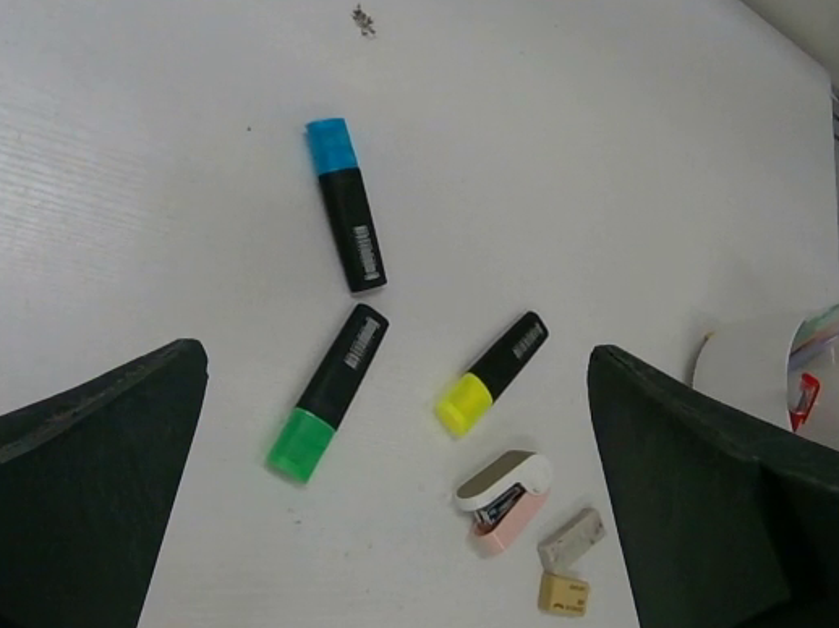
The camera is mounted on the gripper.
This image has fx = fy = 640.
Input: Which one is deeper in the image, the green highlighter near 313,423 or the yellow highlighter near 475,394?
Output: The yellow highlighter.
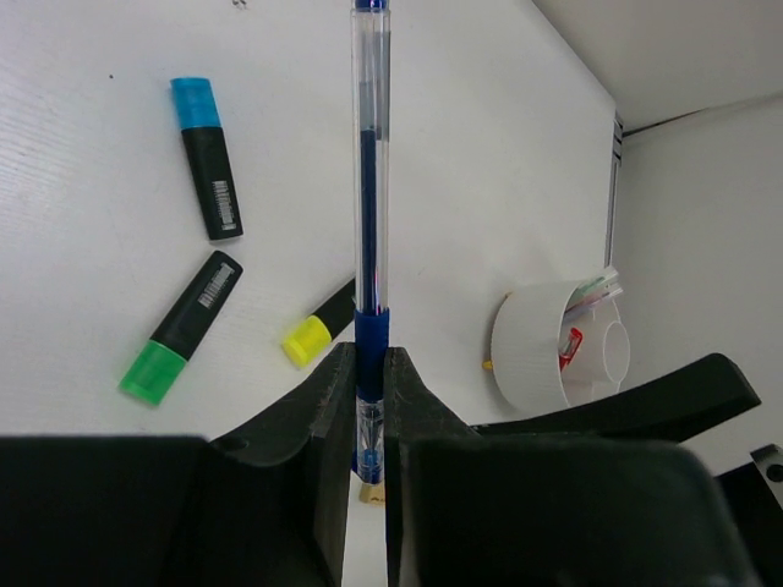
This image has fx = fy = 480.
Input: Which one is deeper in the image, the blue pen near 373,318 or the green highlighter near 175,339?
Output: The green highlighter.
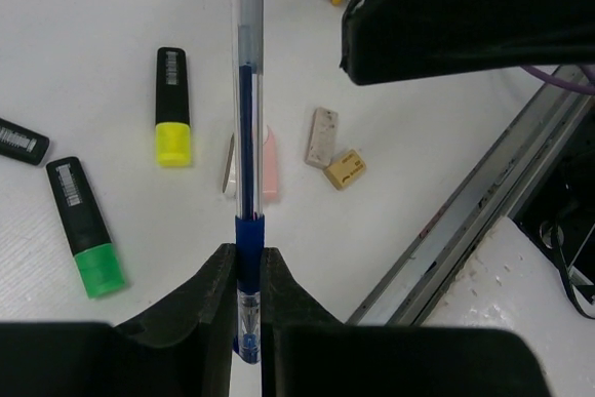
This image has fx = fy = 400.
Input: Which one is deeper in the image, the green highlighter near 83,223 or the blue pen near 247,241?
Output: The green highlighter.
